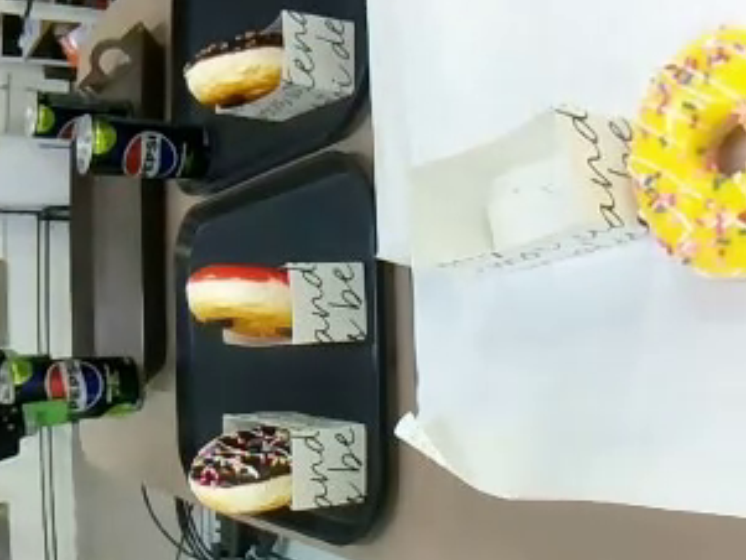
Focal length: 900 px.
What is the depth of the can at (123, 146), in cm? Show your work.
Actual span ~ 11.8 cm
Edge pixels: (72, 143), (206, 152)
Apparent span = sqrt((206 - 72)**2 + (152 - 143)**2) = 134 px
Depth = focal length * actual span / apparent span = 900 * 11.8 / 134 = 79.3 cm
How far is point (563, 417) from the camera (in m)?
0.406
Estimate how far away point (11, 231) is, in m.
3.918
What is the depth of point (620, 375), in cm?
38.2
